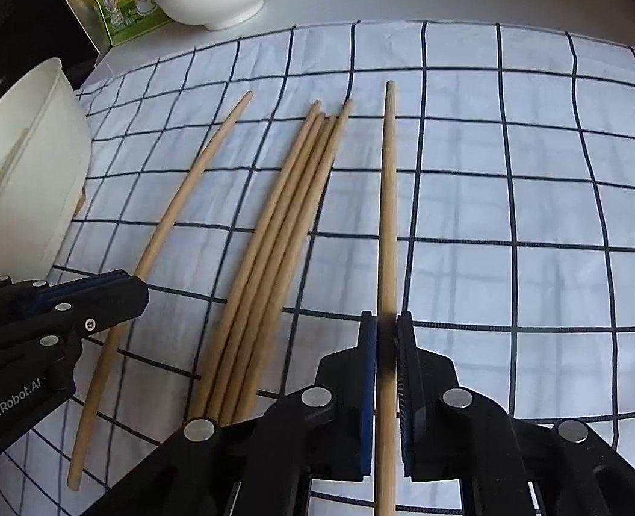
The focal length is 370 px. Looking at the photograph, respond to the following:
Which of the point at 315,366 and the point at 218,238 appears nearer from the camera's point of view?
the point at 315,366

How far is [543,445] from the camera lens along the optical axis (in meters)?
0.060

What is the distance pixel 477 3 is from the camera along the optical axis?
0.242 meters

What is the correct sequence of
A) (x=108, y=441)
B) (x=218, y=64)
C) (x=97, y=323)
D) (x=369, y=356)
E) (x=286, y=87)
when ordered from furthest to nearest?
(x=218, y=64), (x=286, y=87), (x=108, y=441), (x=97, y=323), (x=369, y=356)

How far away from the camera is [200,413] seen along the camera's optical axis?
15.0cm

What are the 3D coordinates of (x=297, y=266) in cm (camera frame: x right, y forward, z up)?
(-0.9, 17.2, -0.4)

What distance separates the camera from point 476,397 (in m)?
0.072

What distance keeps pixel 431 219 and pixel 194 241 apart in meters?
0.124

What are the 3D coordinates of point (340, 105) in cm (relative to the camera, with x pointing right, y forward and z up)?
(1.2, 21.1, 9.2)

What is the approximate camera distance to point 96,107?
0.304 meters

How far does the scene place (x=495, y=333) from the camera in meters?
0.135

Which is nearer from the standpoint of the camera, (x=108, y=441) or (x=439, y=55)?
(x=108, y=441)

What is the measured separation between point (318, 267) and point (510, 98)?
0.147m

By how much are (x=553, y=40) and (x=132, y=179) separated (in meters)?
0.290

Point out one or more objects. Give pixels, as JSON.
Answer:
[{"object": "white container", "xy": [9, 191]}]

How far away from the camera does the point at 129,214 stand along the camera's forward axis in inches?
8.72

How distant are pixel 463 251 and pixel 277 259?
84 mm

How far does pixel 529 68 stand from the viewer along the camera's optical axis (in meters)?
0.170
